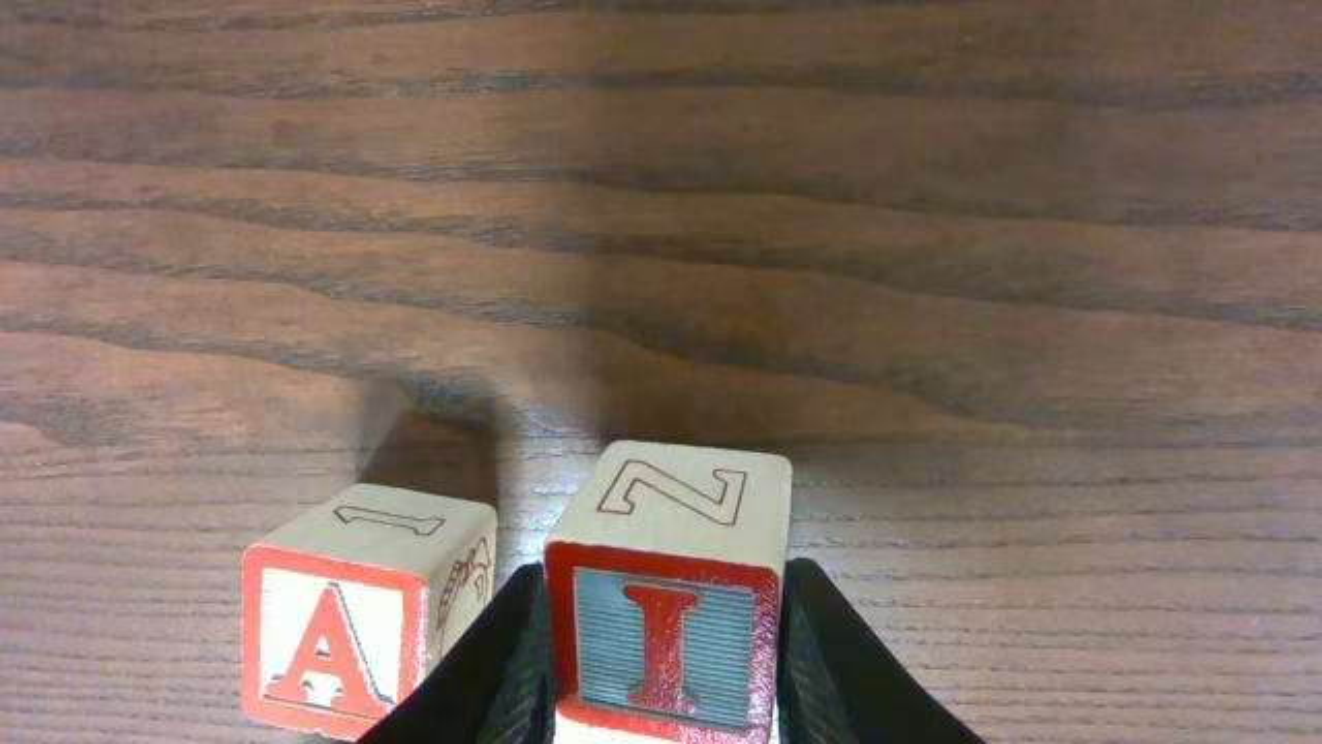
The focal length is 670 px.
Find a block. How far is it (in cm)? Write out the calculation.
Position in the image: (668, 538)
Edge pixels: (547, 582), (780, 601)
Apparent size = sqrt((780 - 547)^2 + (601 - 582)^2) = 234 px
Real size: about 2.9 cm
Distance = focal length * real size / apparent size = 670 * 2.9 / 234 = 8.3 cm
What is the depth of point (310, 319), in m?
0.126
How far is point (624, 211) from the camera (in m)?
0.116
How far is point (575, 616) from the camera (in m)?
0.086
